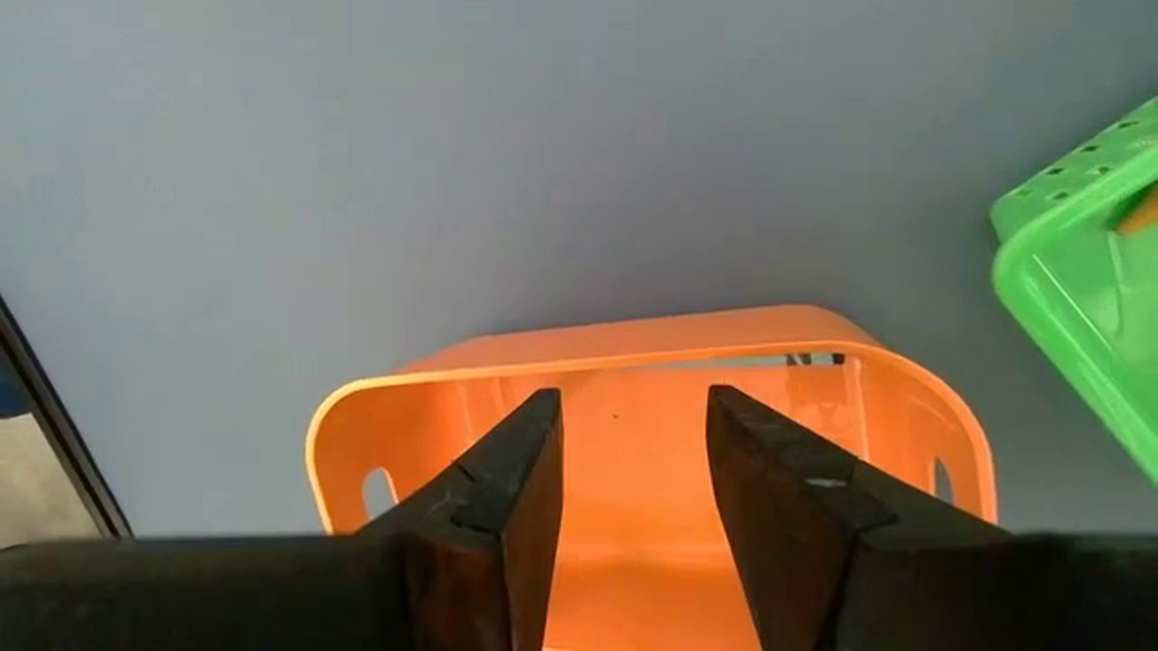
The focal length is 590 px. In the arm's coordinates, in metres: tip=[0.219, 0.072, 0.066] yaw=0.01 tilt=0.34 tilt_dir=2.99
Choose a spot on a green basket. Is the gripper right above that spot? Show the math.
Green basket: at (1075, 272)
Where the gripper would land: (688, 331)
Gap right in the picture ≈ 0.088 m
Gap up in the picture ≈ 0.021 m
Picture right, in the arm's axes = (cos(yaw), sin(yaw)) = (cos(0.01), sin(0.01)) = (1.000, 0.010)
Picture up, in the arm's axes = (-sin(yaw), cos(yaw)) = (-0.010, 1.000)
Move = gap right × picture right + gap up × picture up = 0.088 × (1.000, 0.010) + 0.021 × (-0.010, 1.000) = (0.088, 0.022) m
Goal = tip + move = (0.219, 0.072) + (0.088, 0.022) = (0.307, 0.094) m
Length of the move = √(0.088² + 0.022²) = 0.091 m
Lined up (within 0.02 m)? 0.091 ≥ 0.02, so no
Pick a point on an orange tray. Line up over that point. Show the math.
Orange tray: at (645, 588)
Where the gripper would land: (688, 331)
Gap right in the picture ≈ -0.009 m
Gap up in the picture ≈ -0.088 m
Picture right, in the arm's axes = (cos(yaw), sin(yaw)) = (cos(0.01), sin(0.01)) = (1.000, 0.010)
Picture up, in the arm's axes = (-sin(yaw), cos(yaw)) = (-0.010, 1.000)
Move = gap right × picture right + gap up × picture up = -0.009 × (1.000, 0.010) + (-0.088) × (-0.010, 1.000) = (-0.008, -0.088) m
Goal = tip + move = (0.219, 0.072) + (-0.008, -0.088) = (0.211, -0.016) m
Length of the move = √((-0.008)² + (-0.088)²) = 0.088 m
Already lined up (within 0.02 m)? 0.088 ≥ 0.02, so no
